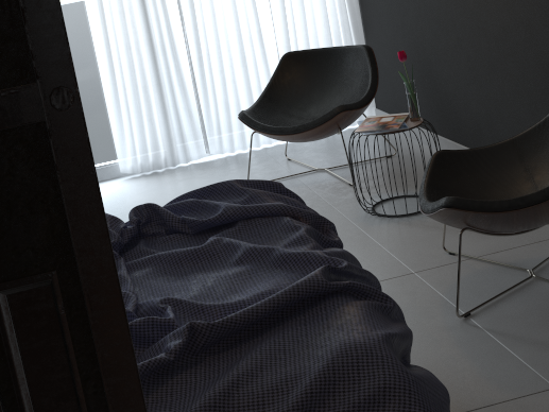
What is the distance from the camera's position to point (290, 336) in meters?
2.45

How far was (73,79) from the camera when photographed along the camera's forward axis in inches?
32.1

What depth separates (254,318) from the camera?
2.47m

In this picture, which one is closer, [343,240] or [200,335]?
[200,335]

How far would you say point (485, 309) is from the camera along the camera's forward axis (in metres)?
3.62

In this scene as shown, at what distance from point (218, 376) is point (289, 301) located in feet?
0.96

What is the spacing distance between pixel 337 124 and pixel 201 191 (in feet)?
6.51

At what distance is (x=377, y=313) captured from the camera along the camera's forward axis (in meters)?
2.57

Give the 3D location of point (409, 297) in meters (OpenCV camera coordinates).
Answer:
(0.52, 0.35, 3.82)

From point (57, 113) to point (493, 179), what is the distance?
332 cm

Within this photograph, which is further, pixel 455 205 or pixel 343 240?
pixel 343 240

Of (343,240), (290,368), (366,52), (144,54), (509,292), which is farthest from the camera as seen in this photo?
(144,54)

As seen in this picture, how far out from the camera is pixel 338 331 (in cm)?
241

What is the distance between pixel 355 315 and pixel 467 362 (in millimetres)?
920

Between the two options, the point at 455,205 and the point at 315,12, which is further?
the point at 315,12

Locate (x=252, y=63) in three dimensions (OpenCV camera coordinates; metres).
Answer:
(-0.15, -0.97, 6.36)

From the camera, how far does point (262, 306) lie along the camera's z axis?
249 cm

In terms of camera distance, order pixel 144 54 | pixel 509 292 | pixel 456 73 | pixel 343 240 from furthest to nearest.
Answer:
1. pixel 144 54
2. pixel 456 73
3. pixel 343 240
4. pixel 509 292

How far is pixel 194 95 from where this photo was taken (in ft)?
20.7

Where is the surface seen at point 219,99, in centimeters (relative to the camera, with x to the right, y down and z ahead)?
(-38, -73, 639)

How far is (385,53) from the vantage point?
619 cm

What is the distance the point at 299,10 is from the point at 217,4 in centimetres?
57

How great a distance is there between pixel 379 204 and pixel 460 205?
1.55 meters
